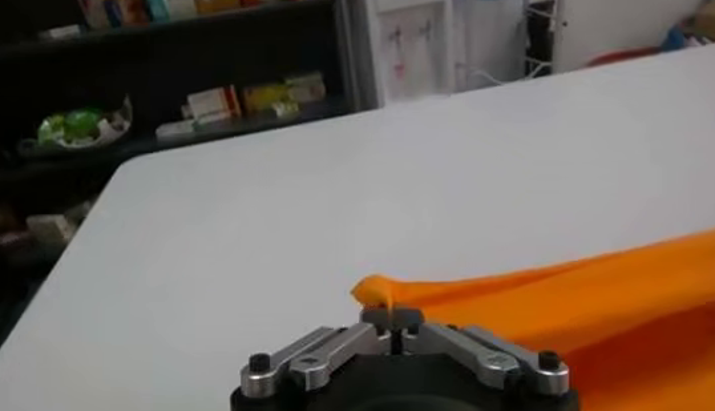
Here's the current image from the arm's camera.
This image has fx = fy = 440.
How far does the camera sit from the spot at pixel 134,99? (Unit: m) Use a full sentence.
=> The distance between the lens and the spot at pixel 134,99 is 1.69 meters.
How far is the spot at pixel 303,89 from where the picture was taken? (Unit: m) Use a full sentence.
=> From the viewpoint of this photo, the spot at pixel 303,89 is 1.72 meters away.
How much distance separates the camera from the spot at pixel 323,64? (Unit: m) Use a full sentence.
=> Measured from the camera, the spot at pixel 323,64 is 1.76 meters away.
Say the depth of the spot at pixel 166,44. (Unit: m) Use a full sentence.
=> The distance from the camera to the spot at pixel 166,44 is 1.62 meters.
How far off is the spot at pixel 356,146 from whoever took this picture? (Unit: m) Use a full sentence.
=> The distance from the camera to the spot at pixel 356,146 comes out to 0.52 meters.
Tell me which of the spot at pixel 601,57 and the spot at pixel 180,253 sits nearer to the lens. Use a full sentence.
=> Of the spot at pixel 601,57 and the spot at pixel 180,253, the shallower in depth is the spot at pixel 180,253.
Tell me how far it is between the spot at pixel 356,146 and the spot at pixel 323,64. (Unit: m) Use a full sentence.
=> As the crow flies, the spot at pixel 356,146 to the spot at pixel 323,64 is 1.34 meters.
What distance separates the spot at pixel 180,253 from the spot at pixel 166,44? (Unit: m) Use a full sentence.
=> The spot at pixel 180,253 and the spot at pixel 166,44 are 1.49 meters apart.
